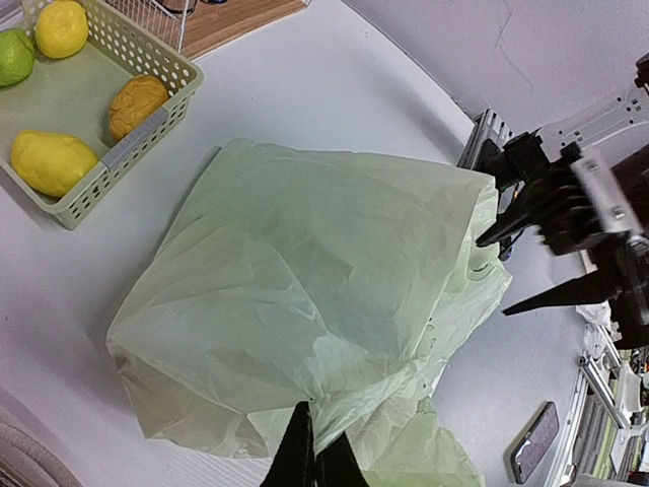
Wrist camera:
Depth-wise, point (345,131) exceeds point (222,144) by 8.9 cm.
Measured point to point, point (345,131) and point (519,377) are 49.9 cm apart.
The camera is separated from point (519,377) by 48.7 cm.
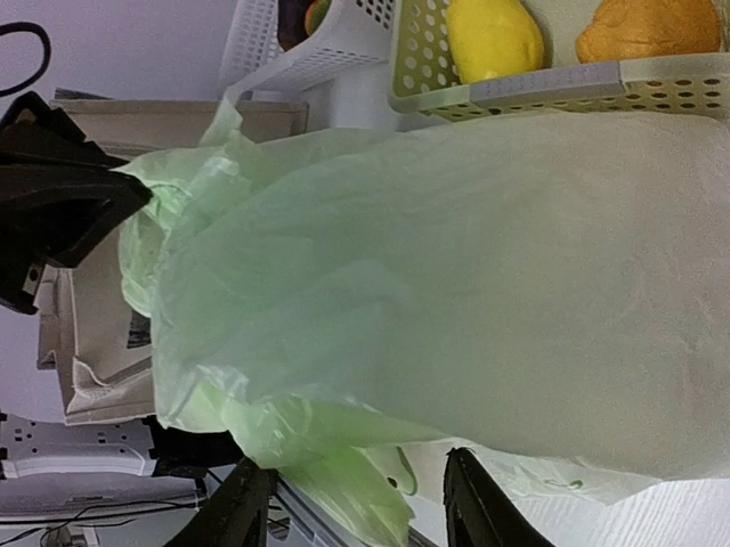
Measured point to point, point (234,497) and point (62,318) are 44.3 cm apart.
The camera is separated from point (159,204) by 13.5 cm.
